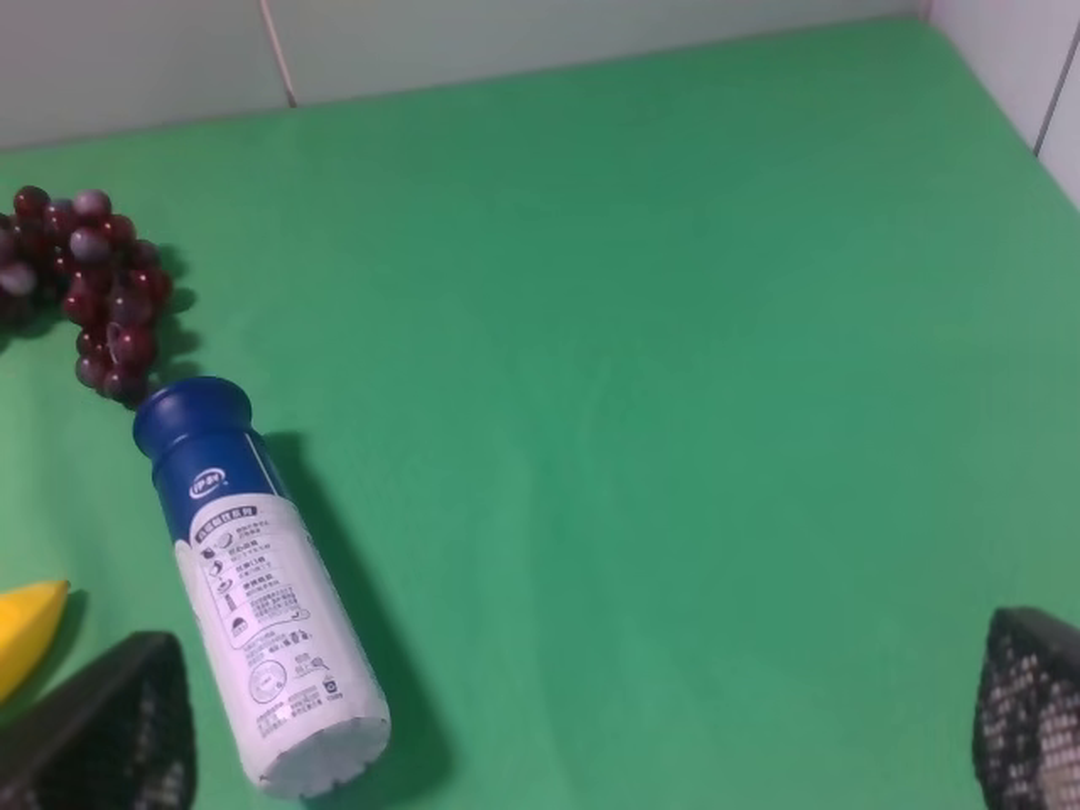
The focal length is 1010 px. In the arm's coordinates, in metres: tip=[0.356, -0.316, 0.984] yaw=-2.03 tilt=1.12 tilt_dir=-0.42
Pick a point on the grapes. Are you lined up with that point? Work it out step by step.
Grapes: at (88, 287)
Going straight down, the gripper lands: below the picture
Offset right in the picture ~ -0.229 m
Offset up in the picture ~ 0.307 m
Picture right, in the arm's axes = (cos(yaw), sin(yaw)) = (cos(-2.03), sin(-2.03)) = (-0.443, -0.896)
Picture up, in the arm's axes = (-sin(yaw), cos(yaw)) = (0.896, -0.443)
Move = offset right * picture right + offset up * picture up = -0.229 * (-0.443, -0.896) + 0.307 * (0.896, -0.443) = (0.377, 0.069) m
Goal = tip + move = (0.356, -0.316) + (0.377, 0.069) = (0.733, -0.247) m
Length of the move = sqrt(0.377**2 + 0.069**2) = 0.383 m
Lined up (within 0.02 m)? 0.383 >= 0.02, so no
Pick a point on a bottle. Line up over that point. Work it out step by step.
Bottle: at (257, 596)
Going straight down, the gripper lands: below the picture
Offset right in the picture ~ -0.116 m
Offset up in the picture ~ 0.131 m
Picture right, in the arm's axes = (cos(yaw), sin(yaw)) = (cos(-2.03), sin(-2.03)) = (-0.443, -0.896)
Picture up, in the arm's axes = (-sin(yaw), cos(yaw)) = (0.896, -0.443)
Move = offset right * picture right + offset up * picture up = -0.116 * (-0.443, -0.896) + 0.131 * (0.896, -0.443) = (0.169, 0.046) m
Goal = tip + move = (0.356, -0.316) + (0.169, 0.046) = (0.525, -0.270) m
Length of the move = sqrt(0.169**2 + 0.046**2) = 0.175 m
Already lined up (within 0.02 m)? 0.175 >= 0.02, so no
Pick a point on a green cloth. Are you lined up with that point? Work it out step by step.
Green cloth: at (675, 421)
Going straight down, the gripper lands: below the picture
Offset right in the picture ~ 0.039 m
Offset up in the picture ~ 0.237 m
Picture right, in the arm's axes = (cos(yaw), sin(yaw)) = (cos(-2.03), sin(-2.03)) = (-0.443, -0.896)
Picture up, in the arm's axes = (-sin(yaw), cos(yaw)) = (0.896, -0.443)
Move = offset right * picture right + offset up * picture up = 0.039 * (-0.443, -0.896) + 0.237 * (0.896, -0.443) = (0.195, -0.140) m
Goal = tip + move = (0.356, -0.316) + (0.195, -0.140) = (0.551, -0.456) m
Length of the move = sqrt(0.195**2 + (-0.140)**2) = 0.240 m
Lined up (within 0.02 m)? 0.240 >= 0.02, so no
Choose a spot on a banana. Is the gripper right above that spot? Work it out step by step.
Banana: at (26, 633)
Going straight down, the gripper lands: below the picture
Offset right in the picture ~ -0.210 m
Offset up in the picture ~ 0.136 m
Picture right, in the arm's axes = (cos(yaw), sin(yaw)) = (cos(-2.03), sin(-2.03)) = (-0.443, -0.896)
Picture up, in the arm's axes = (-sin(yaw), cos(yaw)) = (0.896, -0.443)
Move = offset right * picture right + offset up * picture up = -0.210 * (-0.443, -0.896) + 0.136 * (0.896, -0.443) = (0.215, 0.128) m
Goal = tip + move = (0.356, -0.316) + (0.215, 0.128) = (0.571, -0.188) m
Length of the move = sqrt(0.215**2 + 0.128**2) = 0.250 m
Lined up (within 0.02 m)? 0.250 >= 0.02, so no
